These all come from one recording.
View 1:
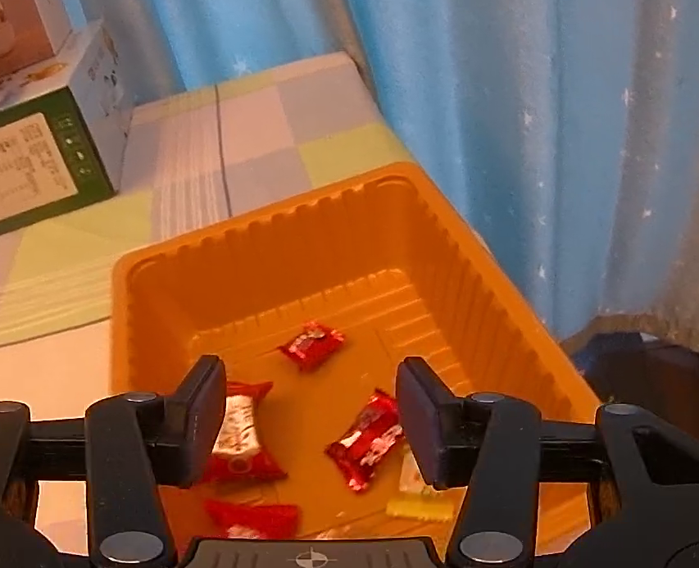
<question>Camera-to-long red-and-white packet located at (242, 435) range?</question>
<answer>31.6 centimeters</answer>
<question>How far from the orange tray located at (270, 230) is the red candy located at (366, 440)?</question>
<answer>15.7 centimeters</answer>
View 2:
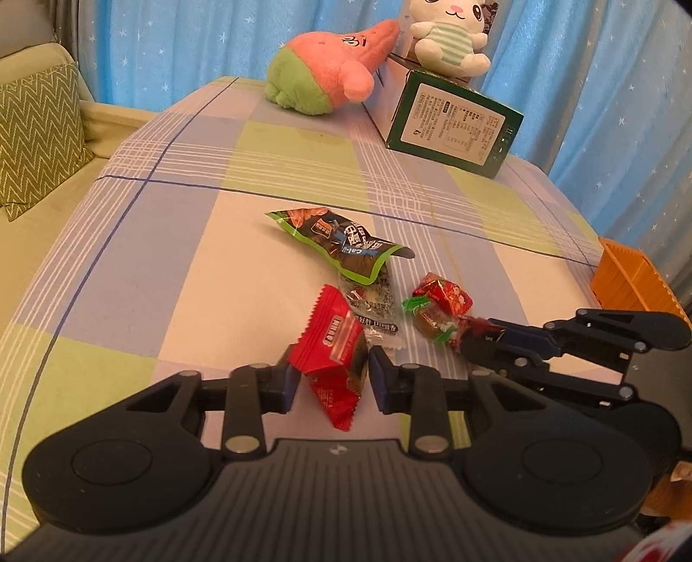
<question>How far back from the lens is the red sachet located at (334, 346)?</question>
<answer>13.9 centimeters</answer>
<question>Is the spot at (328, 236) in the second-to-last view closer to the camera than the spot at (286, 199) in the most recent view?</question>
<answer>no</answer>
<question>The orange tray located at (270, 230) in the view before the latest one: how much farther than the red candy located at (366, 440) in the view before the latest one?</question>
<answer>8.6 centimeters</answer>
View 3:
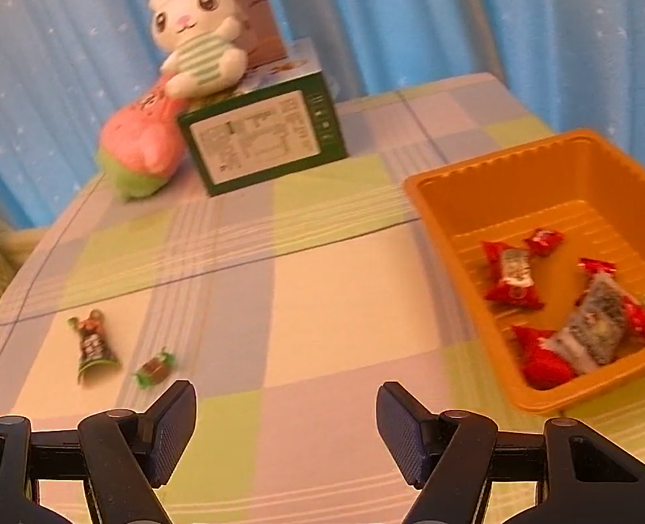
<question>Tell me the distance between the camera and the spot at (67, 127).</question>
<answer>115.6 centimeters</answer>
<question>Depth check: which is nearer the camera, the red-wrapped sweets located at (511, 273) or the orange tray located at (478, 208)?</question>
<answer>the red-wrapped sweets</answer>
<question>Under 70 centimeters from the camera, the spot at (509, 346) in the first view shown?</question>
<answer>yes</answer>
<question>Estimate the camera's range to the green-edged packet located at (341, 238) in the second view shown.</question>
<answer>22.3 centimeters</answer>
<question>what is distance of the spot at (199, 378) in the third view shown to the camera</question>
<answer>41.7 centimeters</answer>
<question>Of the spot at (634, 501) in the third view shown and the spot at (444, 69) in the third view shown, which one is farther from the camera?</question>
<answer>the spot at (444, 69) in the third view shown</answer>
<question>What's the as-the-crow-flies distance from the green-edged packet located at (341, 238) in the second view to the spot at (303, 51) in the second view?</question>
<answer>35.9 centimeters</answer>
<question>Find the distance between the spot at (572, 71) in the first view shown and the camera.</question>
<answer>79.7 centimeters</answer>
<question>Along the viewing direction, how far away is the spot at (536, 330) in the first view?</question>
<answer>28.3 centimeters</answer>
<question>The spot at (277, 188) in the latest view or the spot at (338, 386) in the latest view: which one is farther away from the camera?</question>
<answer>the spot at (277, 188) in the latest view</answer>
